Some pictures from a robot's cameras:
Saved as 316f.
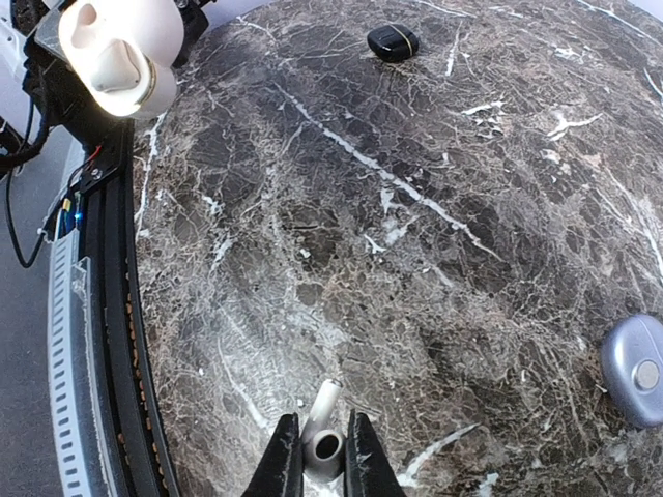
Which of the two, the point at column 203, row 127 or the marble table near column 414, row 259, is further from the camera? the point at column 203, row 127
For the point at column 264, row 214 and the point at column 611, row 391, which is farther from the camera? the point at column 264, row 214
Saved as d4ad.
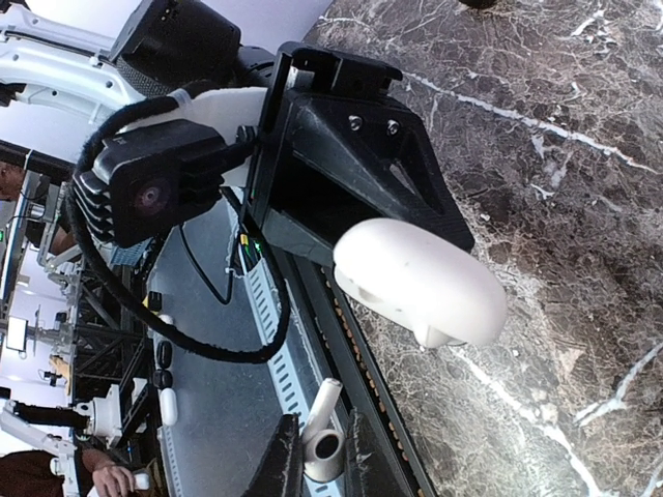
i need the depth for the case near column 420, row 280 0.081 meters
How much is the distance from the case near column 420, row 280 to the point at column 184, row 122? 0.100 meters
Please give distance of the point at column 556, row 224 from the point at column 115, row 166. 0.233 meters
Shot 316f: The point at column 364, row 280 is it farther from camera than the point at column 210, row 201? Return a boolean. false
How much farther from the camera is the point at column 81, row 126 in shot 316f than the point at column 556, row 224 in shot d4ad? 0.156 meters
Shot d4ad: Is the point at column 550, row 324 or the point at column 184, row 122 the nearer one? the point at column 184, row 122
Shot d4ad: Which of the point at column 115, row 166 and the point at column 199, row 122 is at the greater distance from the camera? the point at column 199, row 122
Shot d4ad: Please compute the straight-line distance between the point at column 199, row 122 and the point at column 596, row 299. 0.226 meters
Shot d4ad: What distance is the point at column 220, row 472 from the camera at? 0.395 meters
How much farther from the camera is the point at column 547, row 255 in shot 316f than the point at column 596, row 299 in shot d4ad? 0.025 meters
